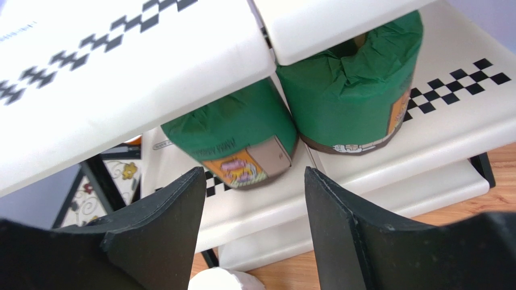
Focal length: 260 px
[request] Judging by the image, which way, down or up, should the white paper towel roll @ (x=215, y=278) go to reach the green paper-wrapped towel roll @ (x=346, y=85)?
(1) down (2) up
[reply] (2) up
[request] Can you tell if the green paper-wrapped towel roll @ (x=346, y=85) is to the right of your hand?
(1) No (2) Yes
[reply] (2) Yes
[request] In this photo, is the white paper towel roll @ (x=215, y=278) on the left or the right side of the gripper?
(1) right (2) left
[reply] (2) left
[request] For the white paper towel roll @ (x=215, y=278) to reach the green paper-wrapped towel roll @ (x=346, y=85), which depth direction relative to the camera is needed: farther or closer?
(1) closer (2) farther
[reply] (1) closer
